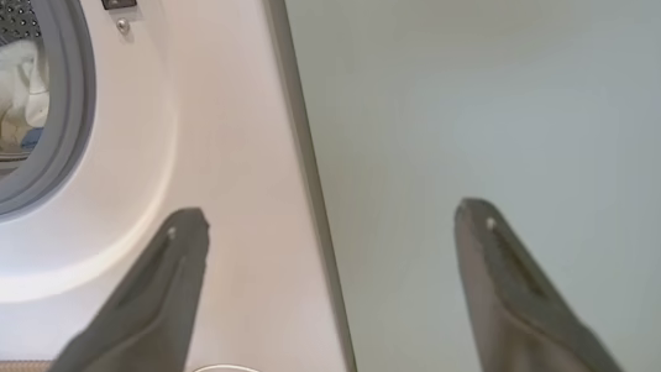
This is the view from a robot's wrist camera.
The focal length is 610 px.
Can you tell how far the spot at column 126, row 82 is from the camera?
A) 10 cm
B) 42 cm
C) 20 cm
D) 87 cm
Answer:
B
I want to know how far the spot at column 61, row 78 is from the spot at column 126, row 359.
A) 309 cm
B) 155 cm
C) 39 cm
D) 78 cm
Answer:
C
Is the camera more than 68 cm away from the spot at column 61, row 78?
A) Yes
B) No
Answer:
B
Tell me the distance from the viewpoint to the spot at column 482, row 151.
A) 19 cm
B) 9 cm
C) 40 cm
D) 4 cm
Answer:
C
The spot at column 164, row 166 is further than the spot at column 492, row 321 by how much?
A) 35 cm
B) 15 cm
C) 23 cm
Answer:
A
